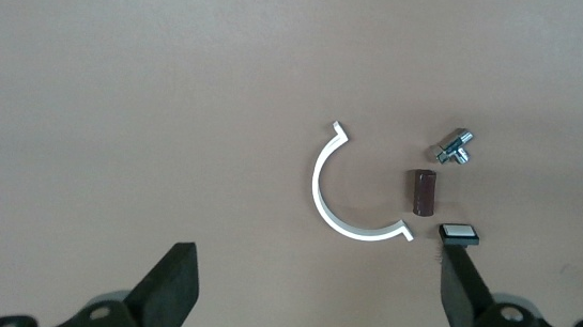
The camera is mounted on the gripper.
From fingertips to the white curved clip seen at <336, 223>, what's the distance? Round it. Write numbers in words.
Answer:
Forty-three centimetres
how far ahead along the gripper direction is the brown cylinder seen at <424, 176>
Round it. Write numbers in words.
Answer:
Forty-one centimetres
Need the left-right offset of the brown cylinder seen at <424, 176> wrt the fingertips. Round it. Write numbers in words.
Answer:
Right: twelve centimetres
